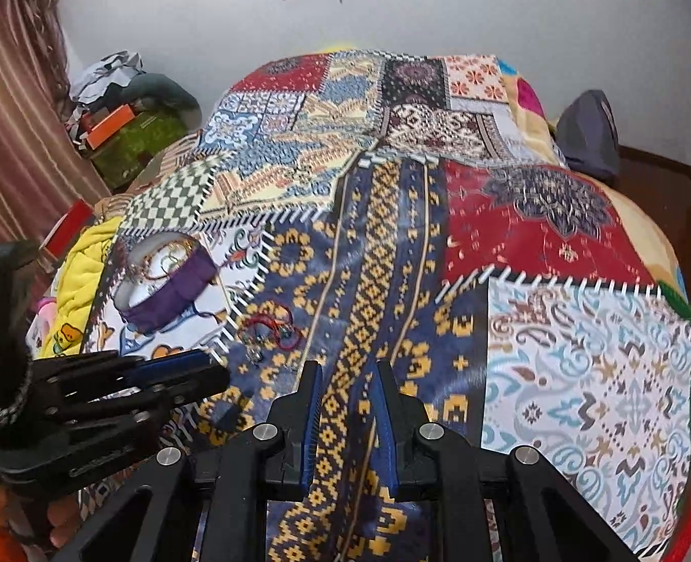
estimated depth of the spot at <589, 224>: 175 mm
depth reading for the spot at <587, 162>: 910 mm
the spot at <468, 265> z-depth: 180 mm
